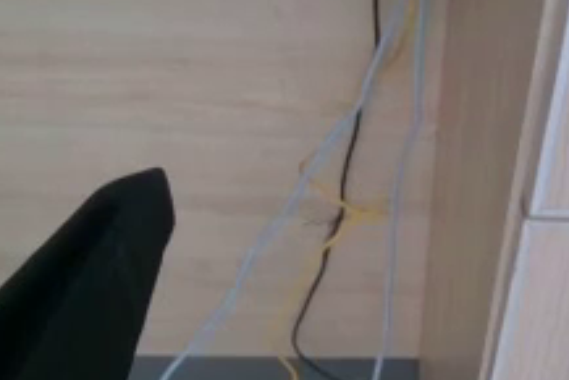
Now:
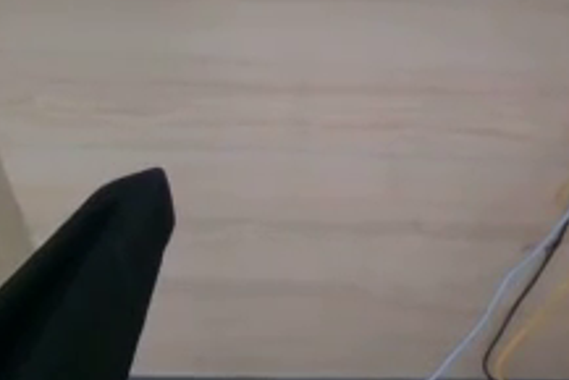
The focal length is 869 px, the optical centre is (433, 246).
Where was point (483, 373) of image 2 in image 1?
[292, 351]
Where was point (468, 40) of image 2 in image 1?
[185, 9]
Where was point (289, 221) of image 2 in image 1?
[63, 194]
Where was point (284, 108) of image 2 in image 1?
[24, 79]
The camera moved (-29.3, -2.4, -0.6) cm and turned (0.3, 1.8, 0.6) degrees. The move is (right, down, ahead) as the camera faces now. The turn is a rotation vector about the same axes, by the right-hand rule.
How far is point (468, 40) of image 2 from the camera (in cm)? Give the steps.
In image 1: (185, 9)
Lens distortion: small
With the camera's turn undone = (185, 9) rotated by (-0.3, -1.8, -0.6) degrees = (153, 14)
Disparity in x = 153 - 468 = -315 px
Pixels from centre = 153 - 433 = -280 px
Depth = (focal length × move right - pixels from centre × move ahead) / disparity = (869 × (-29.3) - (-280) × (-0.6)) / (-315) = (-25461.7 - 168) / (-315) = -25629.7 / (-315) = 81.4 cm
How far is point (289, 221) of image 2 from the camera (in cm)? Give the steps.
In image 1: (63, 194)
Lens distortion: small
With the camera's turn undone = (63, 194) rotated by (-0.3, -1.8, -0.6) degrees = (30, 202)
Disparity in x = 30 - 289 = -259 px
Pixels from centre = 30 - 433 = -403 px
Depth = (focal length × move right - pixels from centre × move ahead) / disparity = (869 × (-29.3) - (-403) × (-0.6)) / (-259) = (-25461.7 - 241.8) / (-259) = -25703.5 / (-259) = 99.2 cm
